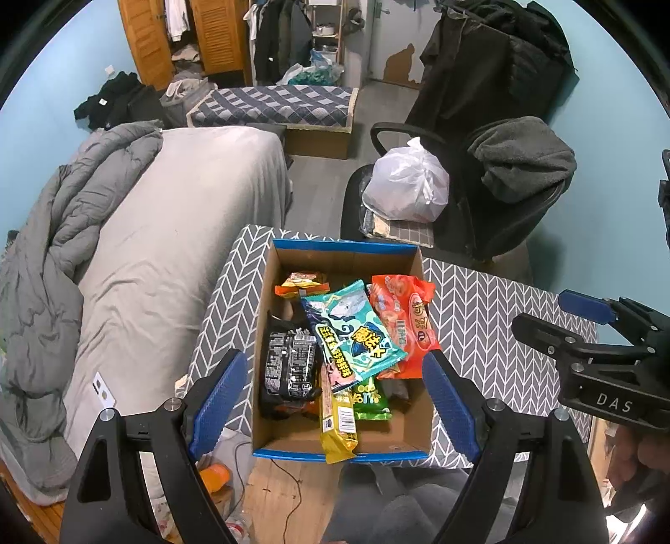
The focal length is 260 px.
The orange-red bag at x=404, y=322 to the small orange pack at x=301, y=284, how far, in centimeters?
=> 16.0 cm
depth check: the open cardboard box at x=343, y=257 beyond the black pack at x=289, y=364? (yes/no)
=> yes
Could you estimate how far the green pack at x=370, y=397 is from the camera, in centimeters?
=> 30.9 cm
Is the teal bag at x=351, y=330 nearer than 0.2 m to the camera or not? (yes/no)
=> no
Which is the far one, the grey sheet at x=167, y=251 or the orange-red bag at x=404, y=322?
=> the grey sheet
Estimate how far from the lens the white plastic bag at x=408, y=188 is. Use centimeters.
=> 66.0 cm
